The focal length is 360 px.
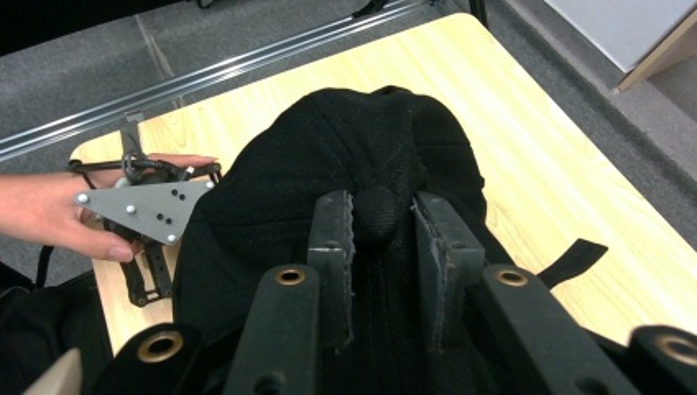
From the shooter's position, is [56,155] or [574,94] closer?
[56,155]

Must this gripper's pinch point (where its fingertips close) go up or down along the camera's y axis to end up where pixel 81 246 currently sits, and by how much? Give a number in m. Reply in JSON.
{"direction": "down", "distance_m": 0.032}

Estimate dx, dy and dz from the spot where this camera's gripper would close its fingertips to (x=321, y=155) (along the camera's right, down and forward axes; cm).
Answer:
(-1.8, -2.1, 0.8)

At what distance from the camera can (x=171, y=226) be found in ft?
0.889

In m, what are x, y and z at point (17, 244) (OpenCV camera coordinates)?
(-0.952, 0.136, 1.022)

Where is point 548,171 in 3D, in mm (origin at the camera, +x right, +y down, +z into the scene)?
(253, -32, 450)

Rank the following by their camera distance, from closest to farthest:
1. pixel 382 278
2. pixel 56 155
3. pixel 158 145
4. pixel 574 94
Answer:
pixel 382 278, pixel 158 145, pixel 56 155, pixel 574 94

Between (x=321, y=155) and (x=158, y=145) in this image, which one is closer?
(x=321, y=155)

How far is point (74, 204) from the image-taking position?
0.961 ft

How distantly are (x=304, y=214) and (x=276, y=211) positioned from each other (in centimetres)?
1.1

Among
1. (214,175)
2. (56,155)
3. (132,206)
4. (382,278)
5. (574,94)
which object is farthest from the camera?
(574,94)

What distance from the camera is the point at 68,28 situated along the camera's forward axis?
113.0 cm

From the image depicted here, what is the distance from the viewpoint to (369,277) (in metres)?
0.096

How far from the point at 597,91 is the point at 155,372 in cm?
163.8

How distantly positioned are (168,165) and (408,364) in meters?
0.267

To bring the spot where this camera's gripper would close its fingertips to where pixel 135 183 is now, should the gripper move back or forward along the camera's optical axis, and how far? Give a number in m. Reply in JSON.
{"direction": "forward", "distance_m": 0.173}

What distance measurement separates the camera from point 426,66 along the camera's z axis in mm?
521

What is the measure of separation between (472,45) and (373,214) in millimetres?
538

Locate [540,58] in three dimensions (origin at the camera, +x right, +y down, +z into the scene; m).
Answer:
(0.754, -0.544, 1.394)

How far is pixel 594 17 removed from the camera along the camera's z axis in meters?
1.278

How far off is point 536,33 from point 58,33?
1.725 metres

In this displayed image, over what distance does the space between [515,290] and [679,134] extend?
1646 millimetres

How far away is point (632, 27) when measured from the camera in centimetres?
118.8

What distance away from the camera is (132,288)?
307 mm

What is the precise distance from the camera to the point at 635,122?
1255 mm

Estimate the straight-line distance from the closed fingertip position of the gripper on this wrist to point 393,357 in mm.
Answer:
41

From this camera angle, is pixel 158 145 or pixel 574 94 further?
pixel 574 94
